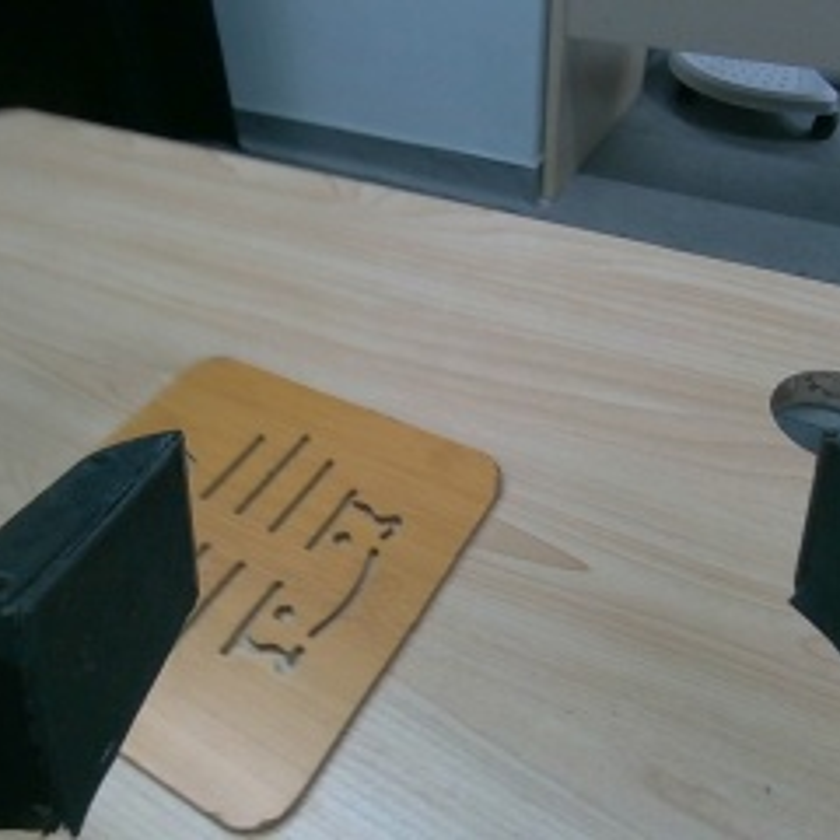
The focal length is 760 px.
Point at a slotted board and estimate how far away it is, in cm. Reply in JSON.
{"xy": [344, 498], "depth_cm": 25.9}
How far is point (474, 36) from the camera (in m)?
1.406
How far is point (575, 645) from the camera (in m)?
0.218
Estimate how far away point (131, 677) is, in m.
0.079
